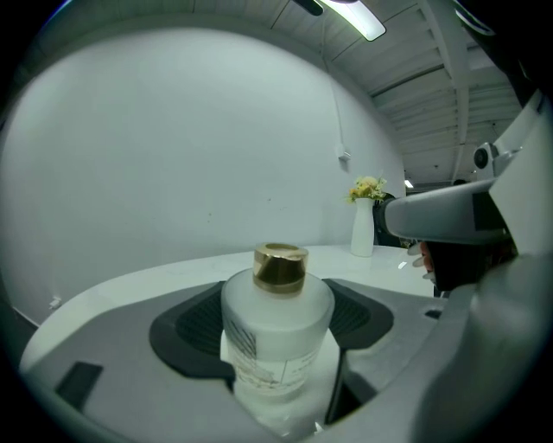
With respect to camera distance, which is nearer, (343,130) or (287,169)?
(287,169)

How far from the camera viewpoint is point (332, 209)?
0.738 metres

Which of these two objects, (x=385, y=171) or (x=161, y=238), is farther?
(x=385, y=171)

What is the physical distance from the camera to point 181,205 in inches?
16.07

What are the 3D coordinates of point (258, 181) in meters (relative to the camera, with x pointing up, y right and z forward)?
(0.160, -0.073, 0.536)

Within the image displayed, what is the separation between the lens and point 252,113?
0.506m

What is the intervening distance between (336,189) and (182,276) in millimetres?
845

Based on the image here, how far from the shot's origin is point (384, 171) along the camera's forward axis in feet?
3.768

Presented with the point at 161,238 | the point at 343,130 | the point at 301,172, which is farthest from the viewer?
the point at 343,130

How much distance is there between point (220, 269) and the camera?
343 mm

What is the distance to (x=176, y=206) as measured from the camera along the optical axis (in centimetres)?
40.0

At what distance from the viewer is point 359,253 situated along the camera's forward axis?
47.5cm

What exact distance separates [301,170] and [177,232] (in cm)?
61.0

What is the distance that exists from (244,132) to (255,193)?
0.898 ft

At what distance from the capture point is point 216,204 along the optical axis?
46.4cm

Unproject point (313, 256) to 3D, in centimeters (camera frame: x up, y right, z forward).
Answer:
(-14.7, 14.6, 49.0)

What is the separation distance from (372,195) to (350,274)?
327 mm

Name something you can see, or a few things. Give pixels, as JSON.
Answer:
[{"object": "container", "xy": [278, 337]}]
